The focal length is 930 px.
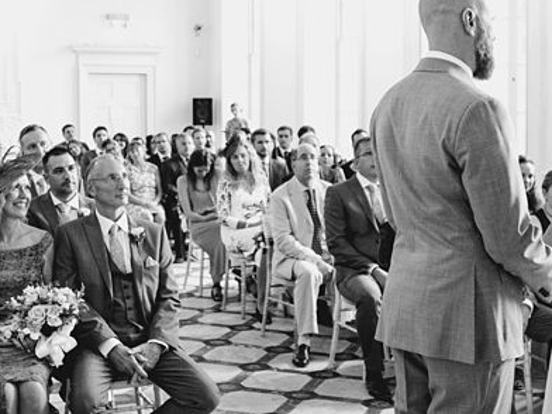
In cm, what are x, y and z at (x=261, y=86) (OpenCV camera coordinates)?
(-24, -191, 1461)

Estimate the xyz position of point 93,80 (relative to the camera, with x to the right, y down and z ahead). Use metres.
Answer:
(-3.15, -2.17, 15.73)

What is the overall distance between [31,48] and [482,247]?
13719 mm

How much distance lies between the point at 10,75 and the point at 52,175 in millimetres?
10388

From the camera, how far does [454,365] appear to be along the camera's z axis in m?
2.61

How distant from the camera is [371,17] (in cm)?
1154

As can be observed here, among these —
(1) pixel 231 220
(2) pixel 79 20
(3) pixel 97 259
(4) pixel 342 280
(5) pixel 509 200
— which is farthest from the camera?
(2) pixel 79 20

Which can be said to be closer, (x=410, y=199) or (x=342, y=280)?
(x=410, y=199)

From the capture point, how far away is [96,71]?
15.7 meters

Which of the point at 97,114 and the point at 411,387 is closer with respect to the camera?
the point at 411,387

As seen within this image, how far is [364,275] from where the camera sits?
5.72 meters

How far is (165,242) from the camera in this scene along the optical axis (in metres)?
4.36

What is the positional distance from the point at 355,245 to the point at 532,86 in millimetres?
4047

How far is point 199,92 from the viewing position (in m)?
16.4

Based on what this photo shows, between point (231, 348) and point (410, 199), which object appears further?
point (231, 348)

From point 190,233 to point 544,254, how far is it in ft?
21.2

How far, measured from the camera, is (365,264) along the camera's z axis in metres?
5.74

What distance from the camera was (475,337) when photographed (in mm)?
2553

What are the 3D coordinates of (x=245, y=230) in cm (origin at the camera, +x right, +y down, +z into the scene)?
(-26, 19, 768)

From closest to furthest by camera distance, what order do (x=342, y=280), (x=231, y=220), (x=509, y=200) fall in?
1. (x=509, y=200)
2. (x=342, y=280)
3. (x=231, y=220)

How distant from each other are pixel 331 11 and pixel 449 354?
11258 millimetres

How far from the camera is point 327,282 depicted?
255 inches

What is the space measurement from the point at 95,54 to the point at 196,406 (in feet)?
40.6
